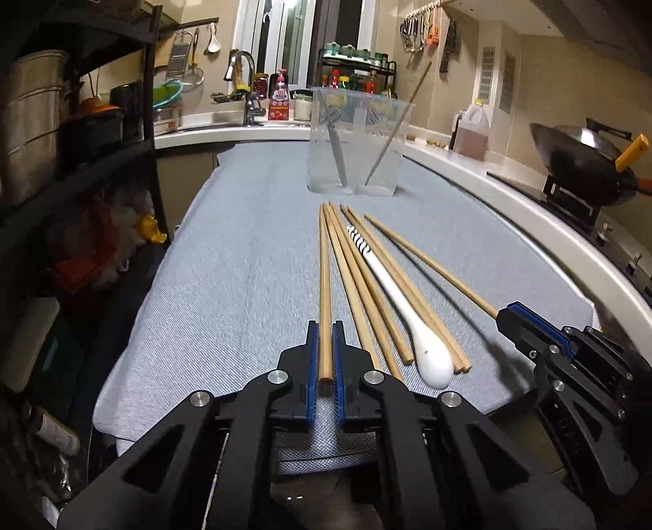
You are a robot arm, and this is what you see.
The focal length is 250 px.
1. Depth reading at the surface at [201, 103]? A rough figure will do.
~1.01 m.
2. Depth reading at the surface at [210, 138]? A rough figure will do.
~0.67 m.
3. Depth reading at the surface at [502, 190]? A rough figure will do.
~0.36 m.
4. Depth reading at the surface at [496, 315]? A rough figure will do.
~0.15 m.
5. Depth reading at the surface at [395, 160]? A rough figure will do.
~0.36 m.
6. Depth reading at the surface at [314, 270]? A rough figure will do.
~0.20 m.
